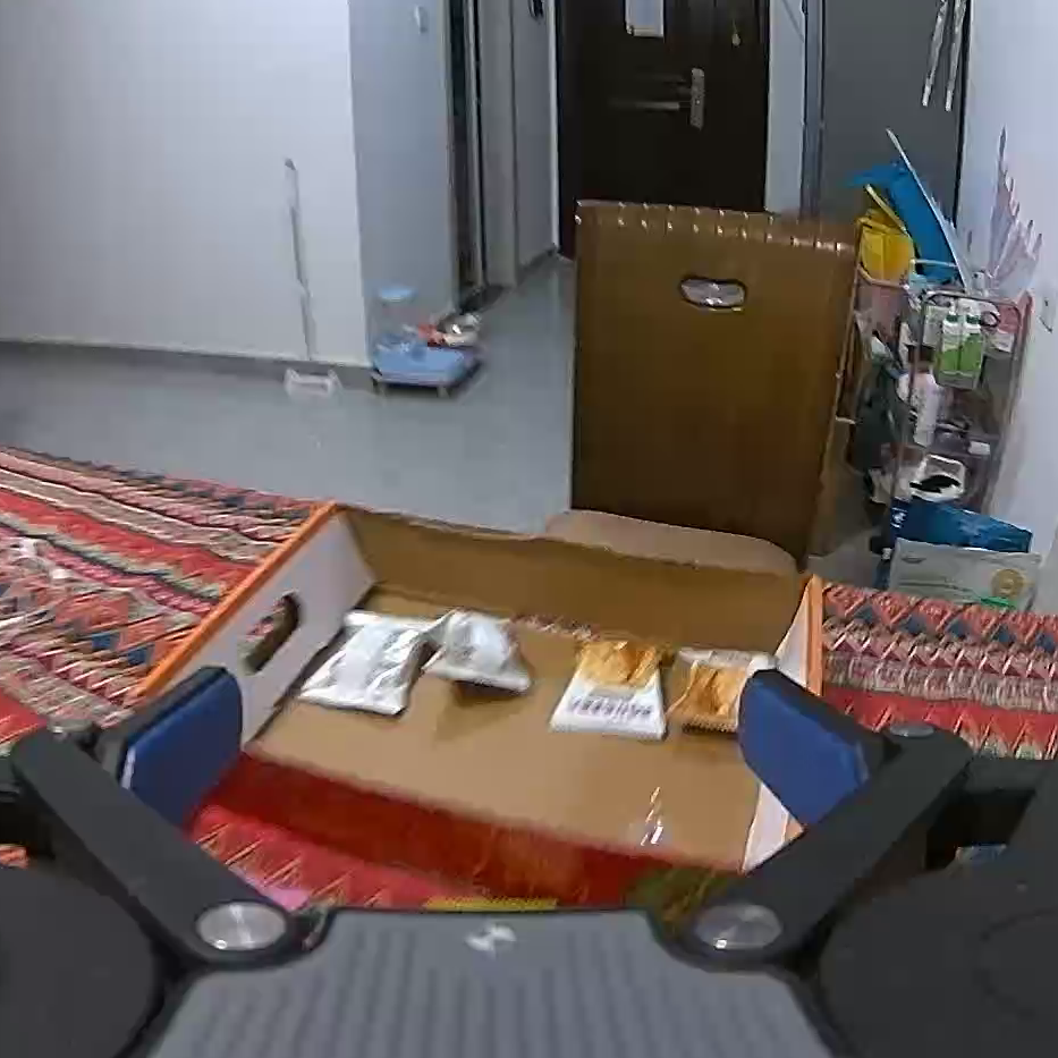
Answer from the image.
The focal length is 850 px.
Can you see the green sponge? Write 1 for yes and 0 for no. 0
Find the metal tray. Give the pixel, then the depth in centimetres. Metal tray not visible
